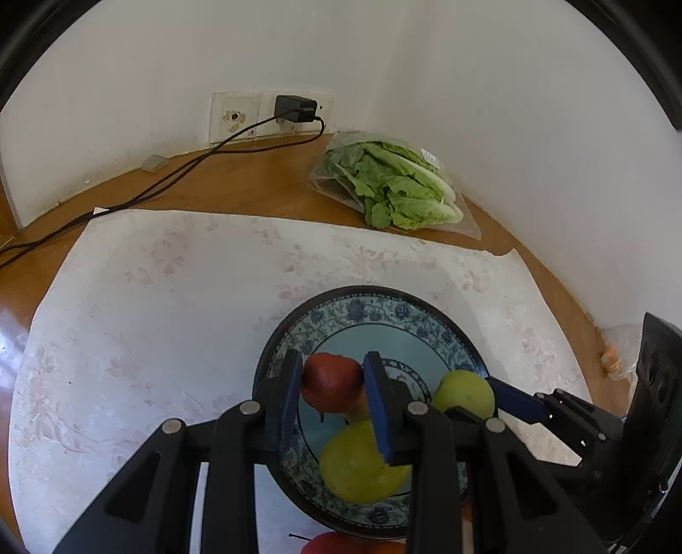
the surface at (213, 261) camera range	201 millimetres
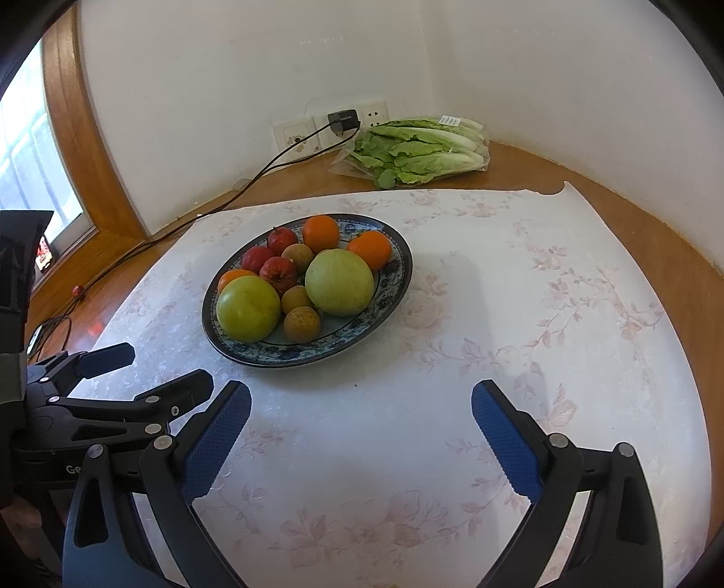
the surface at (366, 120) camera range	543 millimetres
